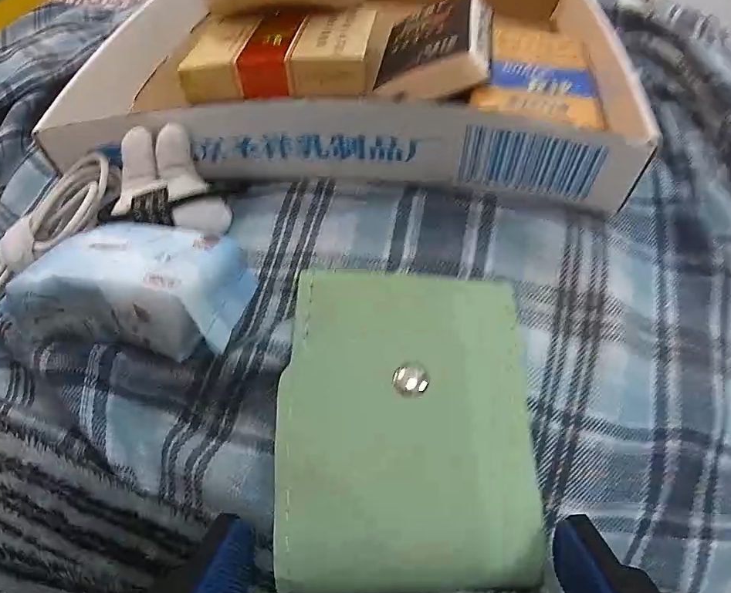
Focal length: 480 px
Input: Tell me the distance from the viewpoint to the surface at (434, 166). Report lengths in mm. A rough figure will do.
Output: 163 millimeters.
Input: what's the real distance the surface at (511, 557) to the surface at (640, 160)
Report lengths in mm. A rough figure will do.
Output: 134 millimeters.
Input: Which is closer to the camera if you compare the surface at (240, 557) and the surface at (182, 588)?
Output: The surface at (182, 588).
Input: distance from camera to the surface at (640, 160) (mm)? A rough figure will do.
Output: 139 millimeters.
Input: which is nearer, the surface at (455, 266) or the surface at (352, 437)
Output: The surface at (352, 437).
